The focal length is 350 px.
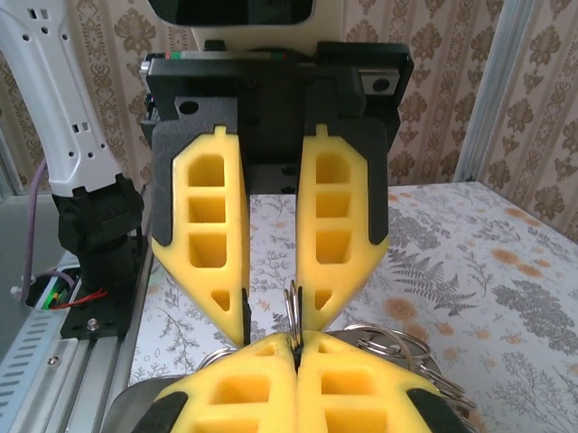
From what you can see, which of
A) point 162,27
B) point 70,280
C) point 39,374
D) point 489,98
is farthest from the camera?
point 489,98

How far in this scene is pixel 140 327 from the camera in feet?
1.357

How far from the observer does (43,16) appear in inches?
12.82

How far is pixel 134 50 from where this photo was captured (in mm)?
622

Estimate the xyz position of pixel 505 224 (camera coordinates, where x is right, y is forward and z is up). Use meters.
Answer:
(0.402, 0.658, -0.015)

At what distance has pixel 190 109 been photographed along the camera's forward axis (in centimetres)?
12.0

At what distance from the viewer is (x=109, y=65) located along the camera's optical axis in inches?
24.64

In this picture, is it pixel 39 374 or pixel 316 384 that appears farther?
pixel 39 374

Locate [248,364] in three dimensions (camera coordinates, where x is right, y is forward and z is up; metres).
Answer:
(-0.009, 0.073, -0.031)

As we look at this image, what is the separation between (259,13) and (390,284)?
44.5cm

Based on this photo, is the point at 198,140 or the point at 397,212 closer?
the point at 198,140

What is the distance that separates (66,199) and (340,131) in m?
0.371

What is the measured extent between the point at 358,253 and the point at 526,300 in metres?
0.488

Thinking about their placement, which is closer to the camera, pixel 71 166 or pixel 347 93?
pixel 347 93

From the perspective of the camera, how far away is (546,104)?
2.260 ft

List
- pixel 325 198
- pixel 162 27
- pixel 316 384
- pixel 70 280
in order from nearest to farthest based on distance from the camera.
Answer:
pixel 316 384 → pixel 325 198 → pixel 70 280 → pixel 162 27

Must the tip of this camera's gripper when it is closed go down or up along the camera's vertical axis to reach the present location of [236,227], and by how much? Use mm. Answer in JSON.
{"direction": "up", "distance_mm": 32}

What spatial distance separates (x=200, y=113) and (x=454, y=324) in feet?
1.408

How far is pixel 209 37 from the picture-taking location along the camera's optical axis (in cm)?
12.0

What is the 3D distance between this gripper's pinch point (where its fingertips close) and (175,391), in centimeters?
3.7

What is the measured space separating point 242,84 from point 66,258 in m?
0.525

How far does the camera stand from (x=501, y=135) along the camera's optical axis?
0.802 m

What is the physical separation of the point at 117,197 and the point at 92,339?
0.165 metres

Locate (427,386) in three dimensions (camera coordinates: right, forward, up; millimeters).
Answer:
(25, 64, -31)

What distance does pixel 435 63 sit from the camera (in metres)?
0.754

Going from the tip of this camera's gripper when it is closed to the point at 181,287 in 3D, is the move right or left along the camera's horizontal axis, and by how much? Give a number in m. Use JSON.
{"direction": "left", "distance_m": 0.034}

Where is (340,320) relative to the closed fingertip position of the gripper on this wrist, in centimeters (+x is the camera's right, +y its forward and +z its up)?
(5.9, 34.0, -9.3)
